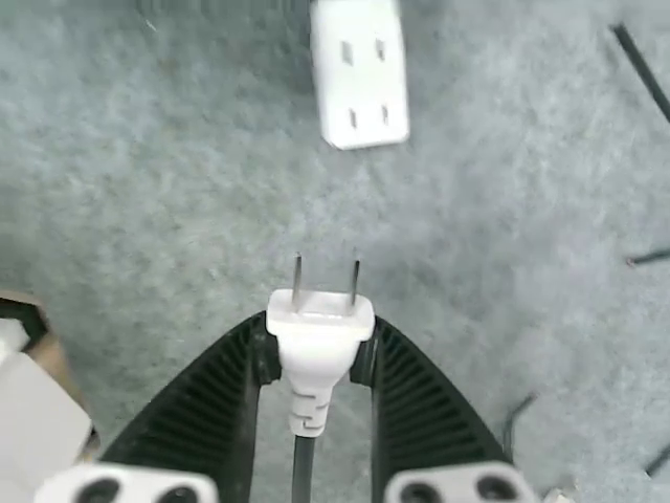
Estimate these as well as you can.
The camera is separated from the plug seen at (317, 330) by 5 in.
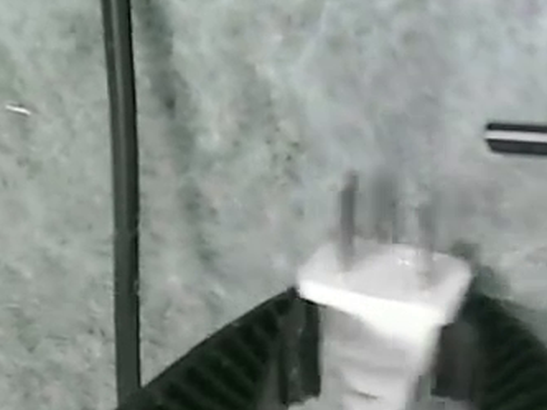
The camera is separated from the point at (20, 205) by 6 in.
